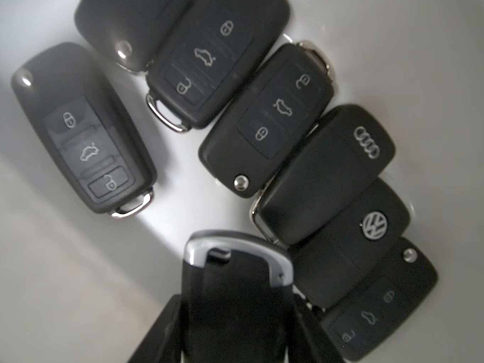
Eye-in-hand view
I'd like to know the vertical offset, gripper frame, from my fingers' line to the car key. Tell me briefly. 2.1 cm up in the tool frame.
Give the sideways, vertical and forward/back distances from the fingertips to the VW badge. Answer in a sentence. 6.5 cm to the right, 1.7 cm up and 2.7 cm forward to get there.
